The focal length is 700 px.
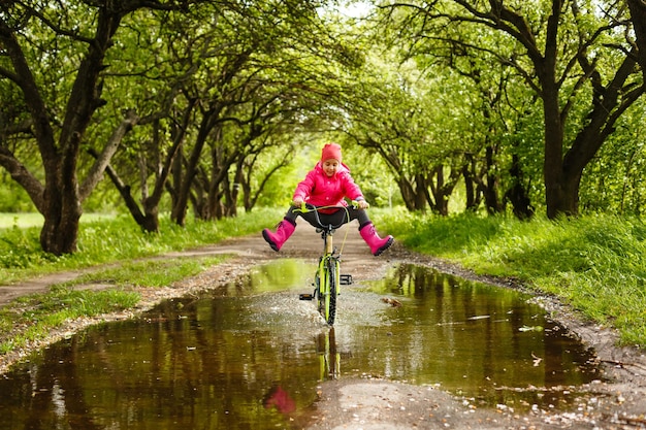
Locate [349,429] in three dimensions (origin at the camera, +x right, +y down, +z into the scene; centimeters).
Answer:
(16, 134, 436)

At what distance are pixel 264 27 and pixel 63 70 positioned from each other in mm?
8182

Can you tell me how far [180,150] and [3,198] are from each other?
165 ft

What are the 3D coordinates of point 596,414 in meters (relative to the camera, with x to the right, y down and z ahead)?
(1.82, 1.32, 4.63)

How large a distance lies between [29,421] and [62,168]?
12634 millimetres

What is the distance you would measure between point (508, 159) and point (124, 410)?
17.8m

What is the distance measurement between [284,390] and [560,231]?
33.0 feet

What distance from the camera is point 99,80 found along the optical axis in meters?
19.8

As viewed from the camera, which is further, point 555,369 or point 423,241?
point 423,241

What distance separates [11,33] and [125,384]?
11.4 meters

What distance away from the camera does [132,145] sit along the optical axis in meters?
25.6

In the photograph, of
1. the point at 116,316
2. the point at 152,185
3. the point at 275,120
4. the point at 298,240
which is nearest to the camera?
the point at 116,316

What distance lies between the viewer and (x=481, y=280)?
12734 millimetres

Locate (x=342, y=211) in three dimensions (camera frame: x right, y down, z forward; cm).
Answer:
(23, -4, 835)

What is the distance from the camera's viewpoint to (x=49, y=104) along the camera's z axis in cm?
2016

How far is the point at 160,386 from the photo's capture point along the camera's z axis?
218 inches

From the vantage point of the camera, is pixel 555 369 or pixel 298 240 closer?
pixel 555 369

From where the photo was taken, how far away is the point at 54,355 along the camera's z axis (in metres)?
6.83

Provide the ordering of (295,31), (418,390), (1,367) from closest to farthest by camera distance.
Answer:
1. (418,390)
2. (1,367)
3. (295,31)

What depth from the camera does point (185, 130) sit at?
24.2 metres

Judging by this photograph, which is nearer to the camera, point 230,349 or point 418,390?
point 418,390

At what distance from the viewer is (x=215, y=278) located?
44.8 feet

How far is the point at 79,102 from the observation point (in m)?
16.2
